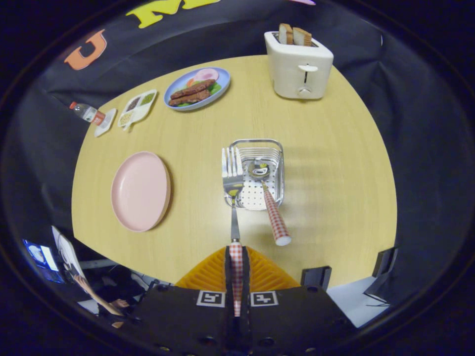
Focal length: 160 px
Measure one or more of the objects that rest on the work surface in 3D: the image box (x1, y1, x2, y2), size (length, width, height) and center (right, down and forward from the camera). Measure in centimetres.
pink oval plate: [111, 151, 171, 232]; [22.6, 20.2, 2.0]; [-25.0, 3.5, 34.1] cm

